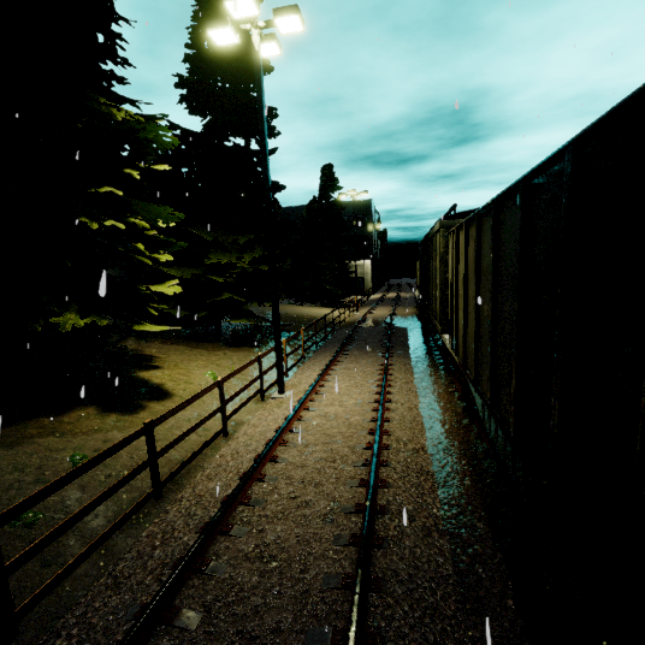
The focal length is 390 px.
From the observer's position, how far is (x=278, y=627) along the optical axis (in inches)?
146

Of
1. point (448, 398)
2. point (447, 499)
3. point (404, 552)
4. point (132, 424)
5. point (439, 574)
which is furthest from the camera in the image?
point (448, 398)

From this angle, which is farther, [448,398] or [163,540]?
[448,398]

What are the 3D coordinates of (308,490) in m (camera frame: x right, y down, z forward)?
(-0.23, 2.77, 6.17)

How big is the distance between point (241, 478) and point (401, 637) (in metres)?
3.72

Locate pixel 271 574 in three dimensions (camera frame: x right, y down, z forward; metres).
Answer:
(-0.61, 3.00, 4.41)

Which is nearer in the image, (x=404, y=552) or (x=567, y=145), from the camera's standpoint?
(x=567, y=145)

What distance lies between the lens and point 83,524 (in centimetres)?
534

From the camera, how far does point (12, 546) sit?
4.69 m

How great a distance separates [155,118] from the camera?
10489mm

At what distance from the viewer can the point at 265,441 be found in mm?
8110

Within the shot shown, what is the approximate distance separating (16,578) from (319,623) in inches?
143

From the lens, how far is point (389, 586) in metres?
4.13

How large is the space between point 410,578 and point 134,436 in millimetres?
4384

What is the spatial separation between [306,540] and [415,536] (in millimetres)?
1461

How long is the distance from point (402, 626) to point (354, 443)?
4.20 metres

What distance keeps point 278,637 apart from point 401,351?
13.8 metres

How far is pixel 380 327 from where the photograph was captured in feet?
78.5

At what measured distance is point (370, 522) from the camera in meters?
4.95

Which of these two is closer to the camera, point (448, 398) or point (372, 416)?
point (372, 416)

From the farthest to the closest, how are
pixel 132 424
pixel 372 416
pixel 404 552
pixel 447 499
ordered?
1. pixel 372 416
2. pixel 132 424
3. pixel 447 499
4. pixel 404 552

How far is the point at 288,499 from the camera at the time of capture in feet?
19.5

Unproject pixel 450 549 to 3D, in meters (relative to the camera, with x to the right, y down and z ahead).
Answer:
(1.65, 2.93, 4.81)
